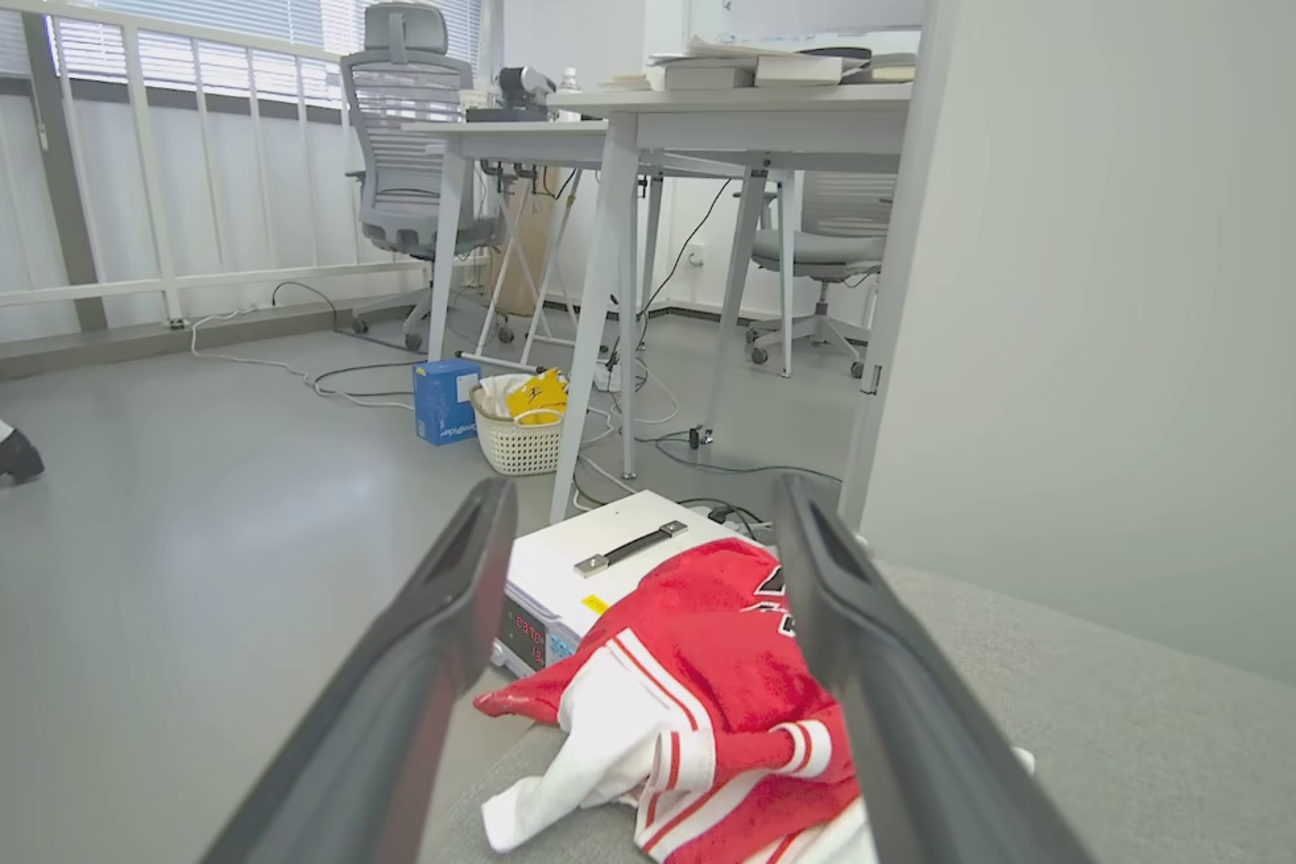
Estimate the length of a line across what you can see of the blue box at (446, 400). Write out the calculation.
Real span ≈ 21.6 cm
Edges: (446, 360), (446, 443)
Apparent span = 443 - 360 = 83 px
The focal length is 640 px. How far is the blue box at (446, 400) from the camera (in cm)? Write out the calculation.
Distance = focal length * real span / apparent span = 640 * 21.6 / 83 = 166.6 cm
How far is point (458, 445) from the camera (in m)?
1.706
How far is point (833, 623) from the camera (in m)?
0.078
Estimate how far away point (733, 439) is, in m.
1.793
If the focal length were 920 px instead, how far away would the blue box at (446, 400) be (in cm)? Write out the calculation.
Distance = focal length * real span / apparent span = 920 * 21.6 / 83 = 239.4 cm
